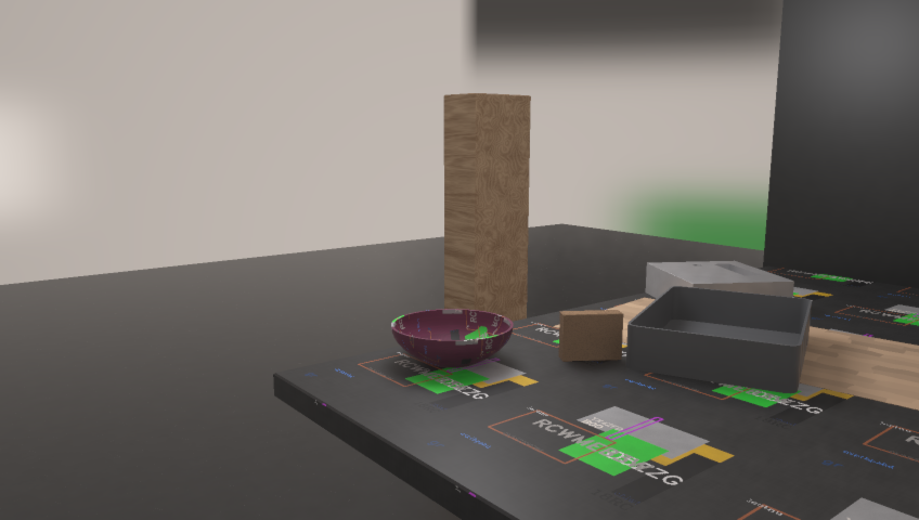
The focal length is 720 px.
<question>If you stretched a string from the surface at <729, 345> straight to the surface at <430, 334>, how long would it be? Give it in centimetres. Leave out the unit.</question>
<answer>35.9</answer>
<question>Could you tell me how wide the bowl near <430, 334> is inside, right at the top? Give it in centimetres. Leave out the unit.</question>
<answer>14.1</answer>
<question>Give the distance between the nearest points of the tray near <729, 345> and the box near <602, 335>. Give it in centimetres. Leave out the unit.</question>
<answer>1.1</answer>
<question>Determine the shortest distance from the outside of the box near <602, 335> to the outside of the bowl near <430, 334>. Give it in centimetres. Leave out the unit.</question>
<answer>5.8</answer>
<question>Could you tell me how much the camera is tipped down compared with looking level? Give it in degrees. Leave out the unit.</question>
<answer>10</answer>
